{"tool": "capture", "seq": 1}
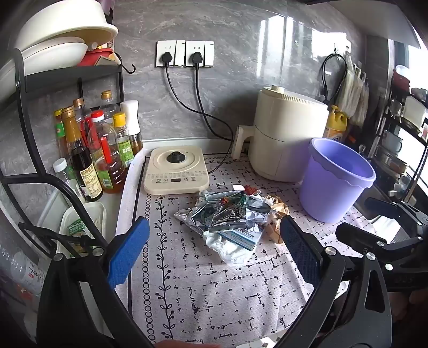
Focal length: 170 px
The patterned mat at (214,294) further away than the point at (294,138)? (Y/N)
N
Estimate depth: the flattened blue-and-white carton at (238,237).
Around 27.9 cm.
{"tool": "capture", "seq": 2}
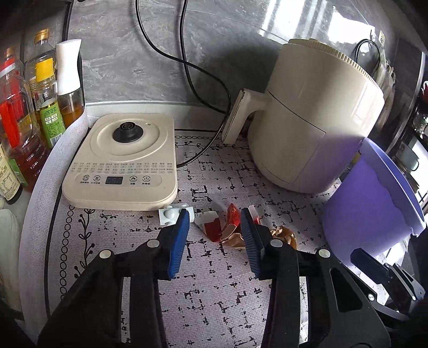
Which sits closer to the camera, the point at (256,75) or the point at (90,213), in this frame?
The point at (90,213) is the nearer one.
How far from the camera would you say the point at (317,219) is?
25.5 cm or so.
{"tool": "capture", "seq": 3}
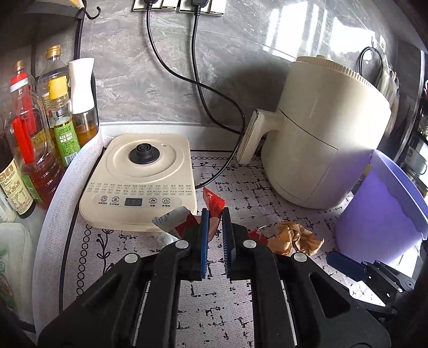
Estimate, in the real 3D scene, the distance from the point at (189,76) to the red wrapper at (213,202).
It's about 27.5 cm.
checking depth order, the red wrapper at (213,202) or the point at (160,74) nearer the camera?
The red wrapper at (213,202) is closer.
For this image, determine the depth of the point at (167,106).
It's about 32.6 cm away.
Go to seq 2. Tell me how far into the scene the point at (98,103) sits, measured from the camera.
28.0 cm, roughly.
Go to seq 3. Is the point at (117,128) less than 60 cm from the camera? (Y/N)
Y
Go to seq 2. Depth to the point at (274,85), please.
Somewhere near 24.8 cm.
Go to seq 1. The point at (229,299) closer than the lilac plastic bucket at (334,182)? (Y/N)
Y
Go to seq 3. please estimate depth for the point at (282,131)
That's 26.6 cm.
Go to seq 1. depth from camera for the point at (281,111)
It's roughly 36.2 cm from the lens.
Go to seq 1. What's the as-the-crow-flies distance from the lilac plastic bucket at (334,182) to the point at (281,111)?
They're about 20.8 cm apart.
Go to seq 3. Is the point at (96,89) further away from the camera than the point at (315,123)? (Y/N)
Y
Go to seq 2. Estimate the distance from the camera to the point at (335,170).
Looks like 24.0 cm.
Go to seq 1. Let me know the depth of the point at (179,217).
Close to 34.1 cm.
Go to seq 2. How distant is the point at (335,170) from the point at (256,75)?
approx 27.0 cm
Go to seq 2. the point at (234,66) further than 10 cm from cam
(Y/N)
Y
